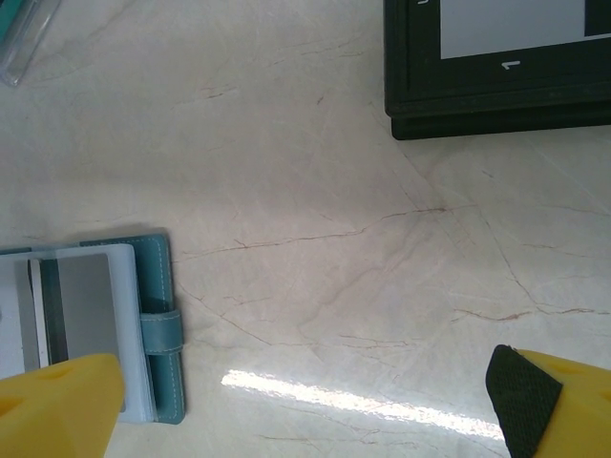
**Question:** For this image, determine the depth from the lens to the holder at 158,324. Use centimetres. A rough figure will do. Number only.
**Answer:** 20

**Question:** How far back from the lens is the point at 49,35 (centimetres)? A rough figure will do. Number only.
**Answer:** 23

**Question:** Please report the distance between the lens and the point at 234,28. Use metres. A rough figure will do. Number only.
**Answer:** 0.19

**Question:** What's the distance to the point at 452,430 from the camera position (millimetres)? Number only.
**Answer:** 166

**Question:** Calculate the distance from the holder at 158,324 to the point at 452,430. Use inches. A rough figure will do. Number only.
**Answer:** 6

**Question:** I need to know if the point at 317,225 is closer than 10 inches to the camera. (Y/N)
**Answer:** Y

